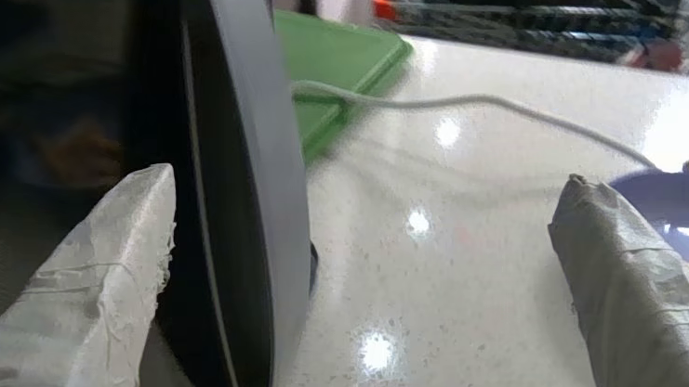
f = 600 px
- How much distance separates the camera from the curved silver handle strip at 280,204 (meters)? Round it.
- 0.19m
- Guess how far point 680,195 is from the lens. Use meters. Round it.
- 0.49m
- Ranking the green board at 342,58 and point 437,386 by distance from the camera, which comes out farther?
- the green board at 342,58
